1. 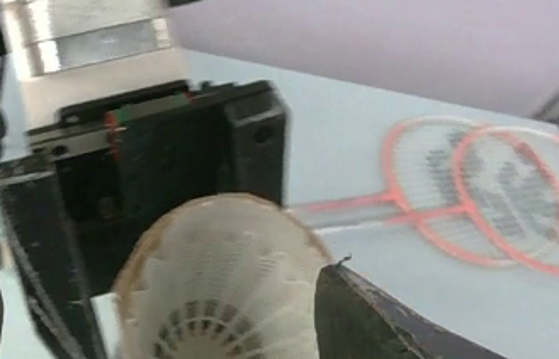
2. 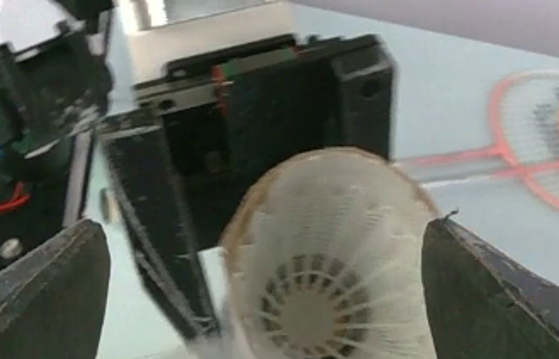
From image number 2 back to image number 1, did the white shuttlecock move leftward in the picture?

yes

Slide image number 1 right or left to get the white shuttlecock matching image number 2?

right

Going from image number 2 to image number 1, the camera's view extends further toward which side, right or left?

right

